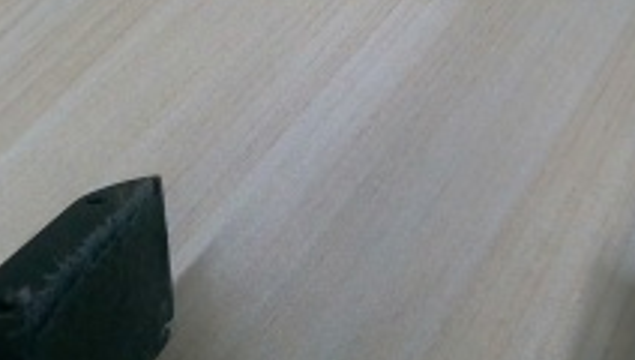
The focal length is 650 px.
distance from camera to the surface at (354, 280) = 0.106 m
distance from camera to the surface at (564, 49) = 0.124 m
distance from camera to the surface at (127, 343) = 0.080 m
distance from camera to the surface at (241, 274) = 0.108 m
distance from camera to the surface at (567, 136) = 0.115 m
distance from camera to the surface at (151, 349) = 0.093 m
